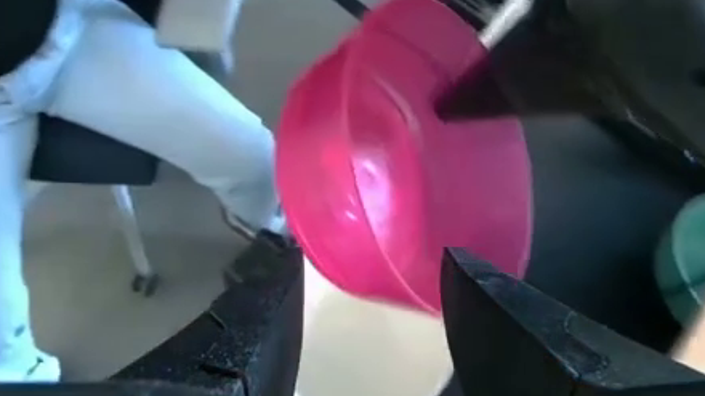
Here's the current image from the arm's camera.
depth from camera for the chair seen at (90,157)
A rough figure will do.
Its depth is about 788 mm.

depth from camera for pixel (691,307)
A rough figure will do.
Its depth is about 466 mm.

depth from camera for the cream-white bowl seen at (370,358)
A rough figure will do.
Its depth is about 434 mm.

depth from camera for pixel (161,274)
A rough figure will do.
Its depth is about 1103 mm.

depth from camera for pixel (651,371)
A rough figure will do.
Its depth is about 63 mm.

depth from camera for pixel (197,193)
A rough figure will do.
Its depth is about 1216 mm.

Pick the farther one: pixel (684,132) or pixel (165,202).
That would be pixel (165,202).

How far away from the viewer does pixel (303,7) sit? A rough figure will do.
The depth is 1680 mm.

